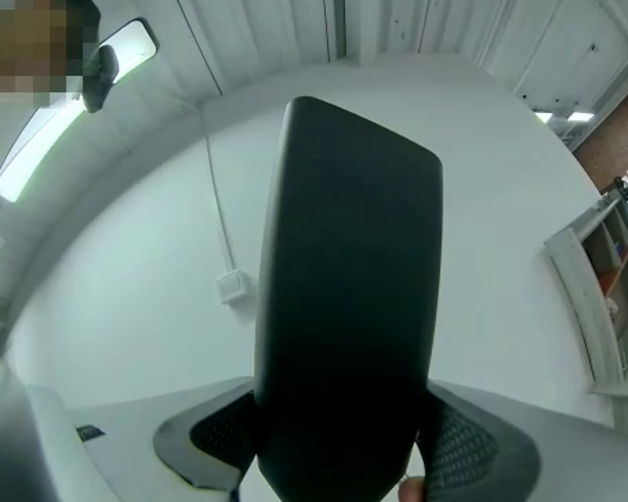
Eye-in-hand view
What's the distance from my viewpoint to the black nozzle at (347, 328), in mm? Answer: 76 mm.
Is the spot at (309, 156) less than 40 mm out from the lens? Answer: No.
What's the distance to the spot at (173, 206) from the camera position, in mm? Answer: 849 mm.
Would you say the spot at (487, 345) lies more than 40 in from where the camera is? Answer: No.
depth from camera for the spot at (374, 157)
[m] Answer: 0.086 m.
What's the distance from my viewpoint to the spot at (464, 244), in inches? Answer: 23.4 in.
